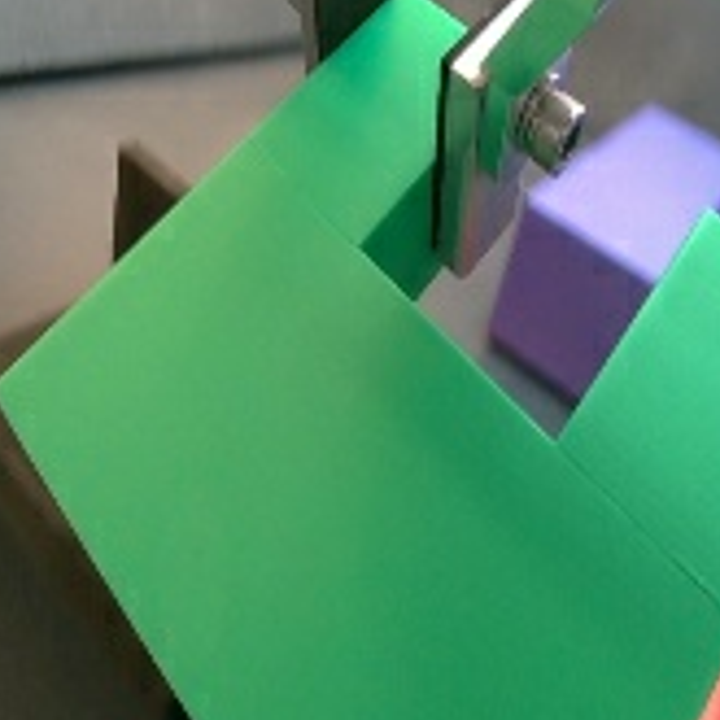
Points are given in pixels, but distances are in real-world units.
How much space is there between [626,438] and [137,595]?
72 mm

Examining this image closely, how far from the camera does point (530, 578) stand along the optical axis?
0.09 metres

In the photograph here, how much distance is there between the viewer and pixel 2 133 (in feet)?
1.00

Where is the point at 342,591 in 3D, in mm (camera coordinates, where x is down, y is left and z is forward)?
(23, 2, 94)

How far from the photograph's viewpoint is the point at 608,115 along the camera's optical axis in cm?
53.6

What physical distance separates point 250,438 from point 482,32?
62mm

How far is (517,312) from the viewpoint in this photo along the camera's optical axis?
0.29m

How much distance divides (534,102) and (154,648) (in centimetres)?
8.5

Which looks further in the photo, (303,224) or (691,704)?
(303,224)

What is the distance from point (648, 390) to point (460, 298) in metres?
0.22

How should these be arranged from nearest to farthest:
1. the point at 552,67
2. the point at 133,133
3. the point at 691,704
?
1. the point at 691,704
2. the point at 552,67
3. the point at 133,133

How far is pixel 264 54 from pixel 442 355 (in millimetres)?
413

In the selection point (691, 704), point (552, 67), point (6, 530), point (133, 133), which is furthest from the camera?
point (133, 133)

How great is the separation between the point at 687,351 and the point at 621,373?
1.1 centimetres

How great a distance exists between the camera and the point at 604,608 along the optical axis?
0.297ft

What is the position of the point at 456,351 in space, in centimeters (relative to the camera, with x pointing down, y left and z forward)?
(-0.1, -1.5, 10.5)

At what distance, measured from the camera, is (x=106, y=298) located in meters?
0.12

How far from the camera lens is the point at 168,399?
107mm

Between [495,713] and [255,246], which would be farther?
[255,246]

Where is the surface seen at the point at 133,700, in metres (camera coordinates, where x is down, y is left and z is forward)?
(0.058, 0.051, 0.158)

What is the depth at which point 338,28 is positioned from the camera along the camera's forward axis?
0.440 ft

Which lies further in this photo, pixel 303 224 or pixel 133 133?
pixel 133 133

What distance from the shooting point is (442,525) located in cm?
9.6
